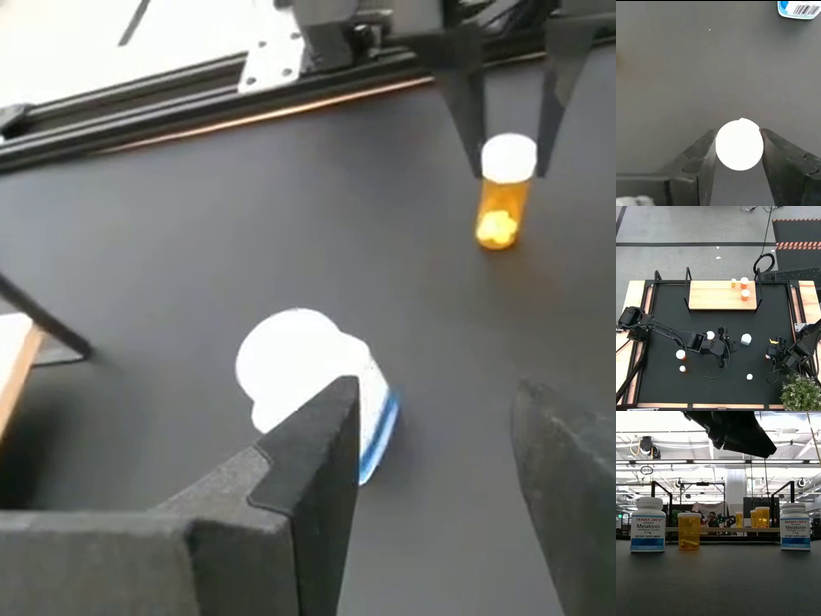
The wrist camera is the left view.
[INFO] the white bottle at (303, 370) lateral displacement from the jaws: 4 cm left
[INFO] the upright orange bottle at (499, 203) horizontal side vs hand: right
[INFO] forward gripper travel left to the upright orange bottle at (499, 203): 20 cm
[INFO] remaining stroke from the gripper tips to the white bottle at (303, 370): 9 cm
